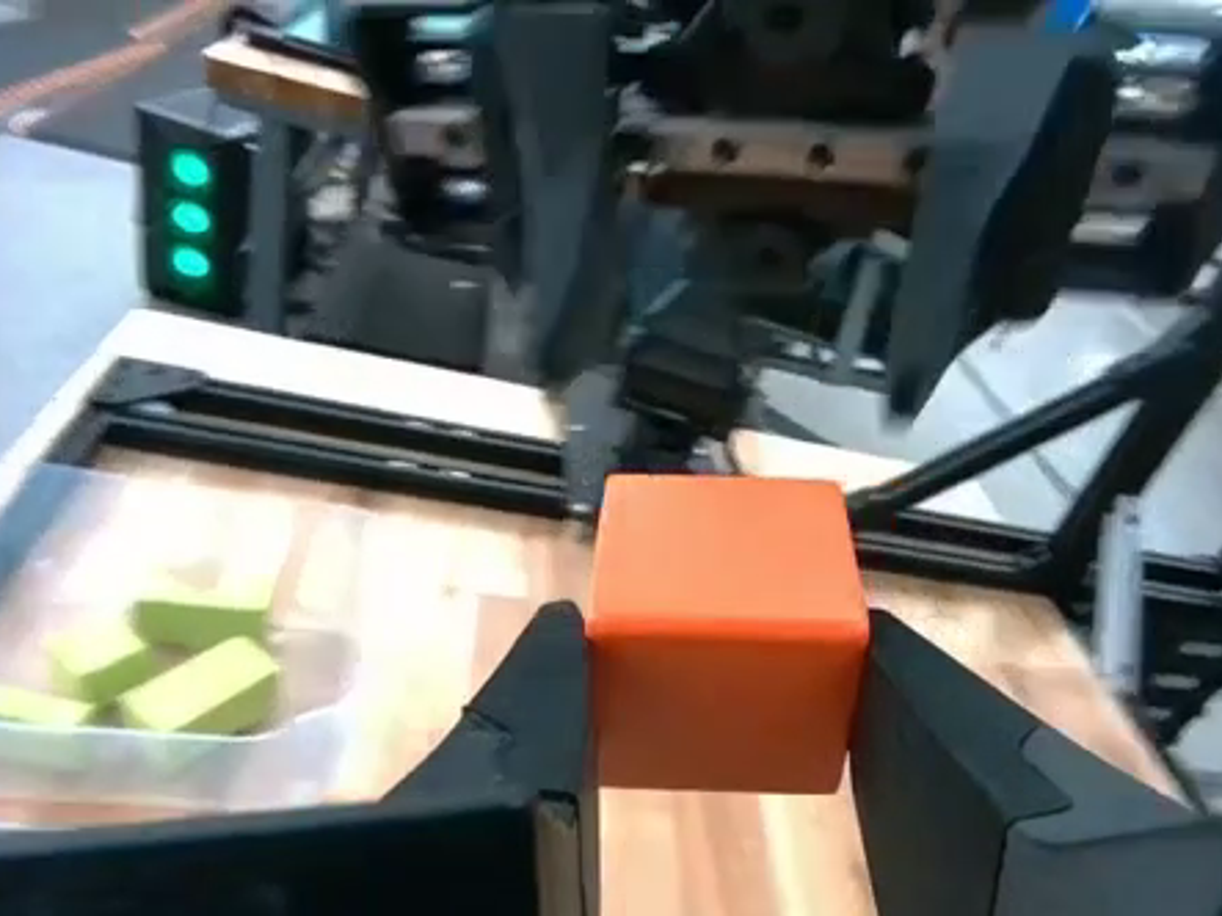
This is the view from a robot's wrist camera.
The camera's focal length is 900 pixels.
Edge to edge, the small red-orange cube at (729, 594) spans 3.0 centimetres.
Measured from the camera, the small red-orange cube at (729, 594) is 10.0 centimetres away.
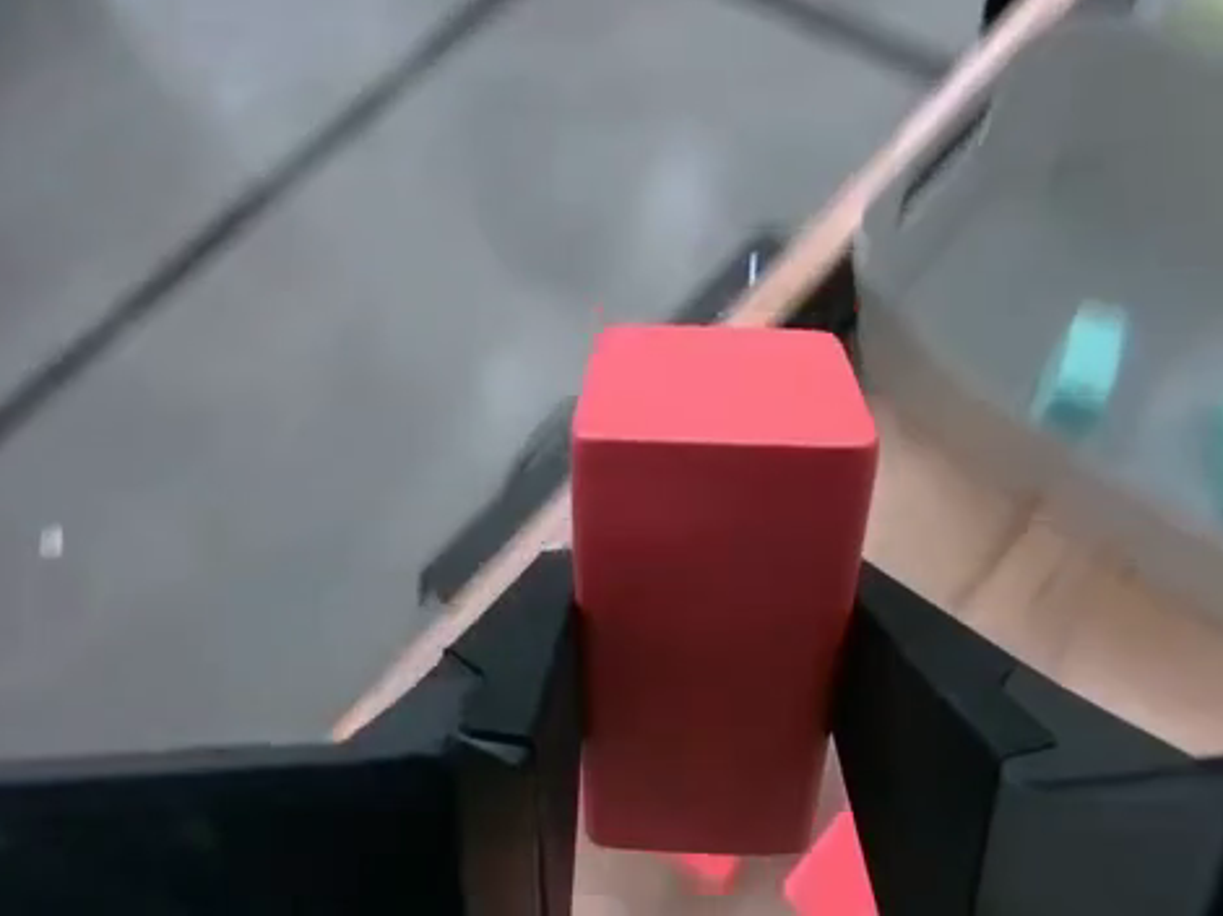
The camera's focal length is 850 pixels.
Edge to edge, the red-orange block at (724, 472) spans 2.8 centimetres.
Measured from the camera, the red-orange block at (724, 472) is 8.1 centimetres away.
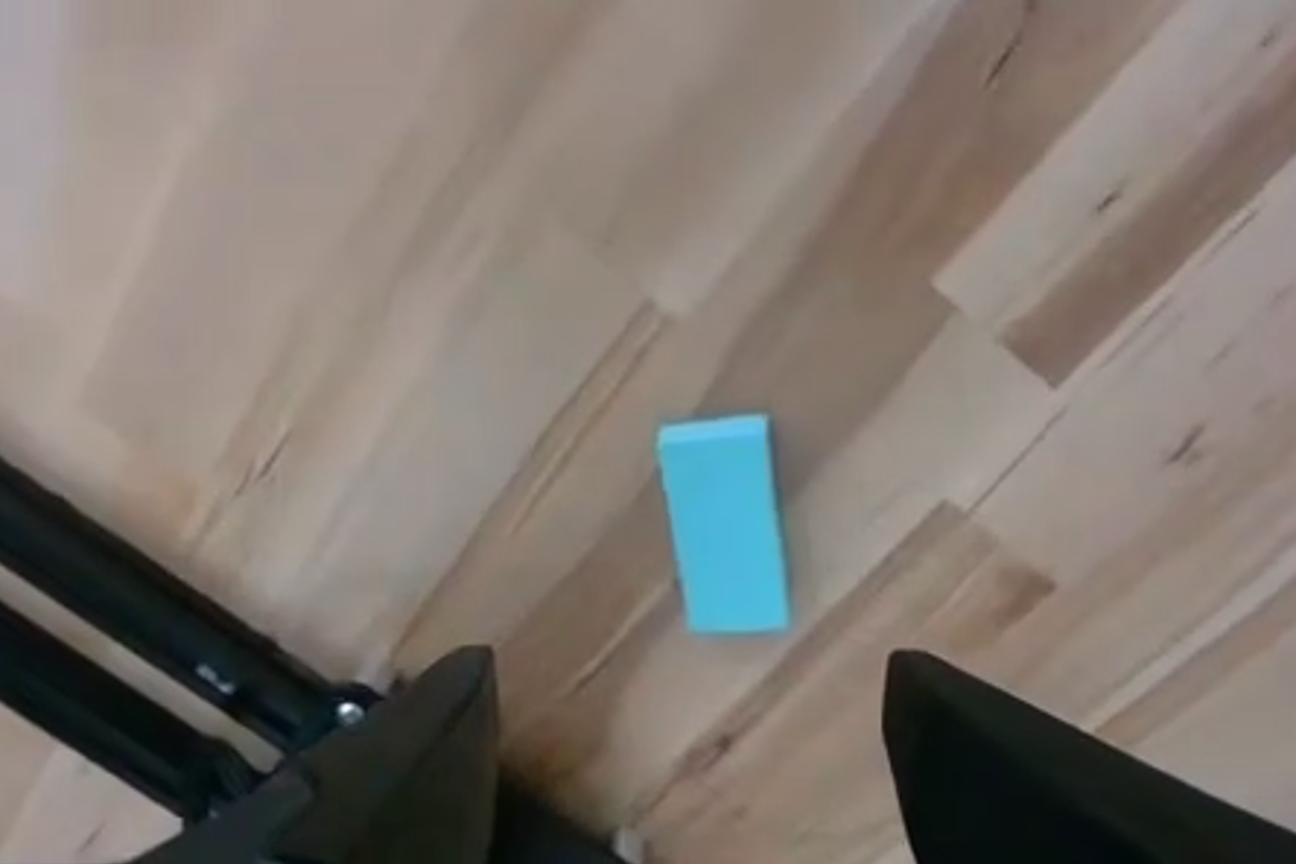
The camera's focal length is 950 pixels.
Edge to edge, the light blue block at (713, 450) spans 2.9 centimetres.
Measured from the camera, the light blue block at (713, 450) is 25.6 centimetres away.
